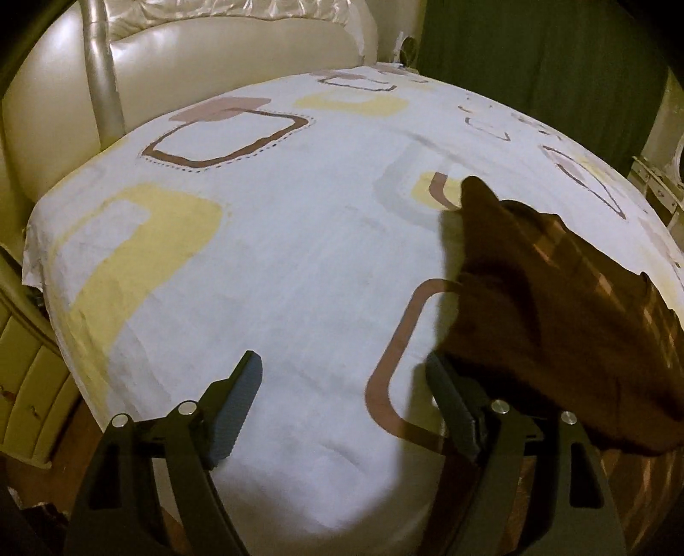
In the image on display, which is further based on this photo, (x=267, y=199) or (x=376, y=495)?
(x=267, y=199)

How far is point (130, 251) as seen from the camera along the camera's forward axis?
15.3 centimetres

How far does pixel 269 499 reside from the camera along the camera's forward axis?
76mm

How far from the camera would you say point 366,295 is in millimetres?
143

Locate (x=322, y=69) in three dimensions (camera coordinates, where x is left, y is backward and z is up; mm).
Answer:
(87, -793, 882)

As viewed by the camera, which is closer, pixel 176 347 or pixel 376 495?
pixel 376 495

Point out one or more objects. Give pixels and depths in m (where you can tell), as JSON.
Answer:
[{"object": "dark green curtain", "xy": [534, 51]}, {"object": "bed", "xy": [265, 265], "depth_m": 0.152}, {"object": "brown checked garment", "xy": [555, 308]}, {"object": "cream padded headboard", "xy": [192, 59]}]

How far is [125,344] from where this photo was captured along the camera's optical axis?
0.358ft

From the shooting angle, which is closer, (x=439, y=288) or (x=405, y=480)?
(x=405, y=480)

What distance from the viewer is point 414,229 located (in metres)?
0.18

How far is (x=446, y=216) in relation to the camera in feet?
0.64

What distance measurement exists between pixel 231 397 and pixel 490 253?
15.0 cm

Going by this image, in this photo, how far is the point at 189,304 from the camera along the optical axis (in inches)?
5.13

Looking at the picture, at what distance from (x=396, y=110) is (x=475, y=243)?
1.339 feet

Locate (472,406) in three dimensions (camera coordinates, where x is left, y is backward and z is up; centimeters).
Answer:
(-4.1, -7.0, -3.9)

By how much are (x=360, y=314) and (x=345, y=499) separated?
0.295 feet

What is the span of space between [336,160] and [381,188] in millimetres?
67

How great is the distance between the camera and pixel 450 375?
0.09 metres
